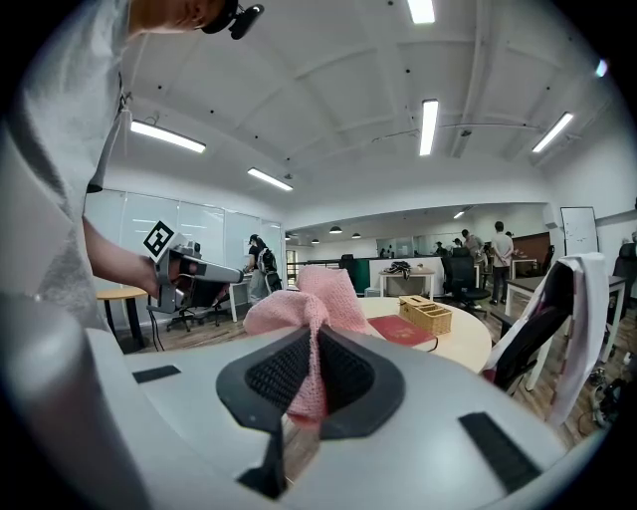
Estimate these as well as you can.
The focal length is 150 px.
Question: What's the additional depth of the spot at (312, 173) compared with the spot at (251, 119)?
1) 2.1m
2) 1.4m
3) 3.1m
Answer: 1

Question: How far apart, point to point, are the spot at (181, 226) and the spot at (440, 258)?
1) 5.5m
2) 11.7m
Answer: 1

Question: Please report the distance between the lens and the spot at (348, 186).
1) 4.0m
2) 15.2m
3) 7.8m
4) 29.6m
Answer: 1

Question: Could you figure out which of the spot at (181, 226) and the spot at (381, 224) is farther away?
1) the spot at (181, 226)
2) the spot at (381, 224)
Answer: 2

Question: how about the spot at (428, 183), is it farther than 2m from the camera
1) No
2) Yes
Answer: 2

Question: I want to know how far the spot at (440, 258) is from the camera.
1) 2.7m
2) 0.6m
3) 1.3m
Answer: 1

